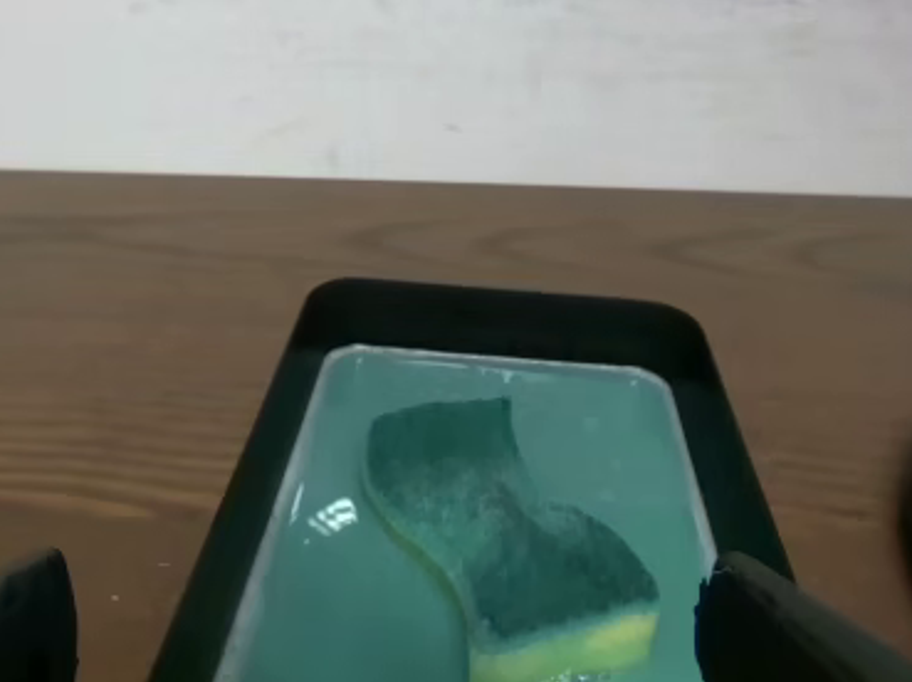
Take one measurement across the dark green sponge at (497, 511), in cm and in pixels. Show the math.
Physical size ≈ 11.5 cm
Edge pixels: (441, 403), (580, 670)
Size in pixels = √((580 - 441)² + (670 - 403)²) = 301 px
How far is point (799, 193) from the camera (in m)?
0.61
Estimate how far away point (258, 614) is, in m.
0.28
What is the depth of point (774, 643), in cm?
7.8
